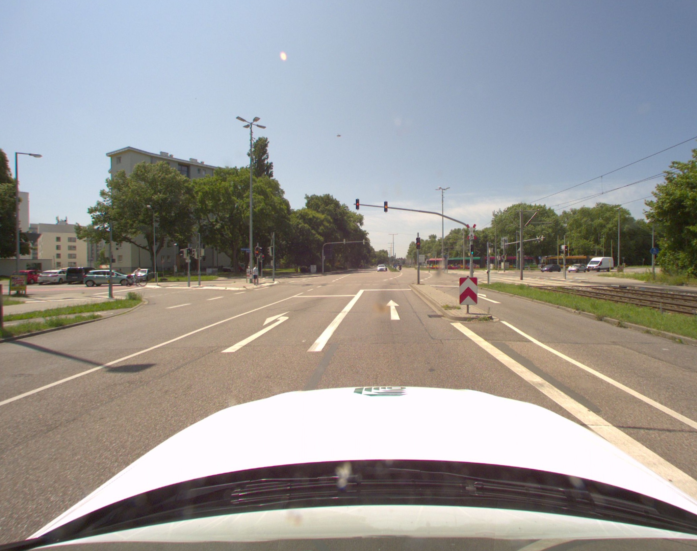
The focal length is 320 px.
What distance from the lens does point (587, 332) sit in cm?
683

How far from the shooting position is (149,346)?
6.84 m

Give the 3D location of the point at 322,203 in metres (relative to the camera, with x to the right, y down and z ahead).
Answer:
(-5.17, -14.81, 66.85)

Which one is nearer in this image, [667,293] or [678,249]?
[667,293]

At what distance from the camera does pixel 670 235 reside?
81.4ft

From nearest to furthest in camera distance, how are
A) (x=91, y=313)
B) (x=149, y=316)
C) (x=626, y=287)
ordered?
(x=149, y=316) < (x=91, y=313) < (x=626, y=287)

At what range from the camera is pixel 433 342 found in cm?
618

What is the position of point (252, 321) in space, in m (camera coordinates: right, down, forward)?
(-2.64, 1.26, 9.28)

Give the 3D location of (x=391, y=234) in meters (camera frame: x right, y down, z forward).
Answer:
(10.68, -9.85, 76.25)

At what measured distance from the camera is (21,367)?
5.76 m

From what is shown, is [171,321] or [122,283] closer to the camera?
[171,321]

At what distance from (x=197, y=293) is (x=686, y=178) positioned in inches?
1406

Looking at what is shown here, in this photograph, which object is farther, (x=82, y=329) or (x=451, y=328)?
(x=82, y=329)

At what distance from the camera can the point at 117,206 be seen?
162 feet

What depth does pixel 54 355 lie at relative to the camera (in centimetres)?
652

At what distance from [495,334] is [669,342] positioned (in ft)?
11.3

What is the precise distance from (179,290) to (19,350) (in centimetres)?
1846

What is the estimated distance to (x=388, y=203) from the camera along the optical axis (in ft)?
83.1

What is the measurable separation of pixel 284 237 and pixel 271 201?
38.8 feet

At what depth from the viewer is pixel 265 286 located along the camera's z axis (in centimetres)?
2552

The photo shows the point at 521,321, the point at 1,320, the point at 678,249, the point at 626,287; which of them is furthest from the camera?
the point at 678,249

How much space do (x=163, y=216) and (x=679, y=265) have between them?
6130 centimetres

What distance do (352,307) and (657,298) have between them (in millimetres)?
15209
